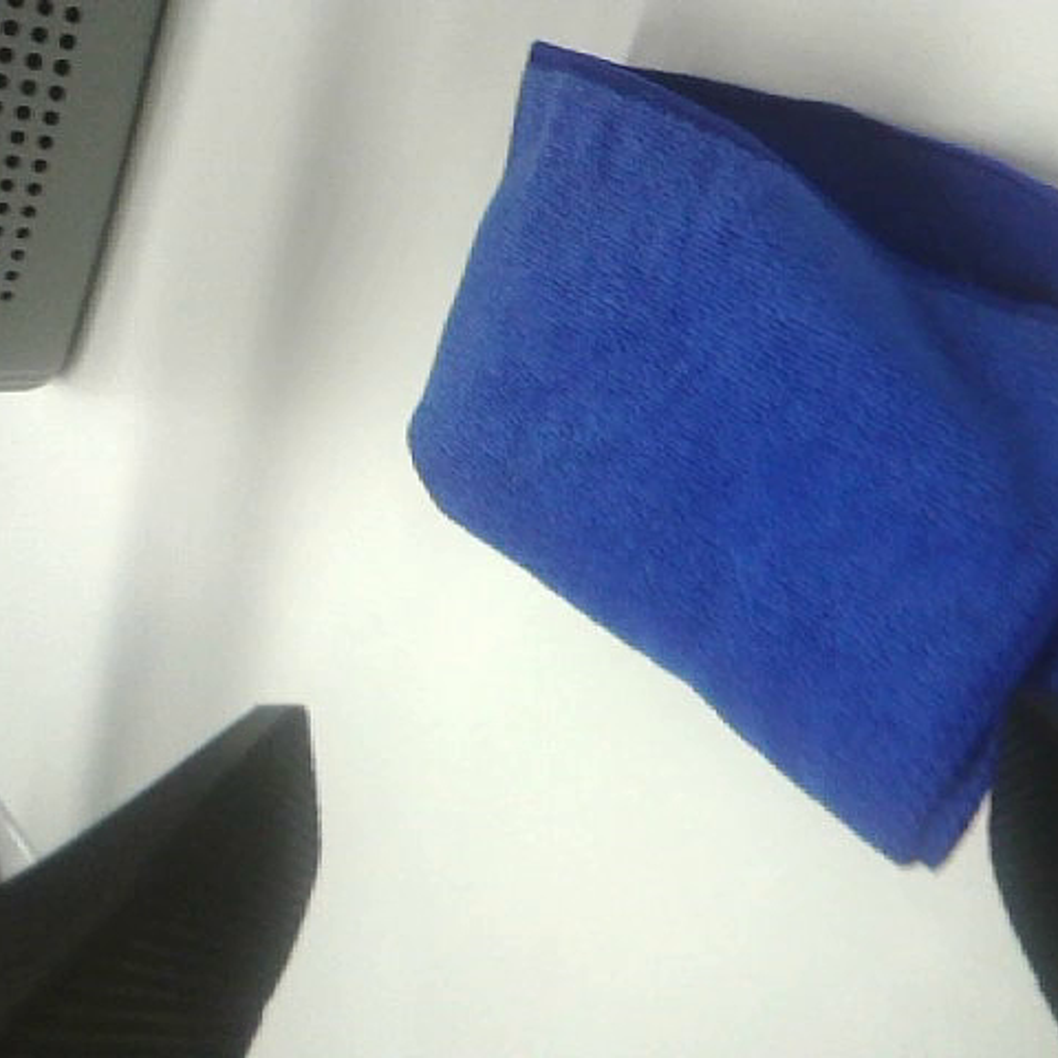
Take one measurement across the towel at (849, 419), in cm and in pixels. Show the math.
Actual span ≈ 12.1 cm
Endpoints: (662, 661), (1035, 181)
Span in the image = √((1035 − 662)² + (661 − 181)²) = 608 px
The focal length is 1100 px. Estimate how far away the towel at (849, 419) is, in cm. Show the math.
Distance from the camera = focal length × actual span ÷ span in the image = 1100 × 12.1 ÷ 608 = 21.9 cm
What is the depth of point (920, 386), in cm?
19.7
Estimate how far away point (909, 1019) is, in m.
0.253
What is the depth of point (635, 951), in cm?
30.3
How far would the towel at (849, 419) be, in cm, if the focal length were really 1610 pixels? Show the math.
Distance from the camera = focal length × actual span ÷ span in the image = 1610 × 12.1 ÷ 608 = 32.0 cm
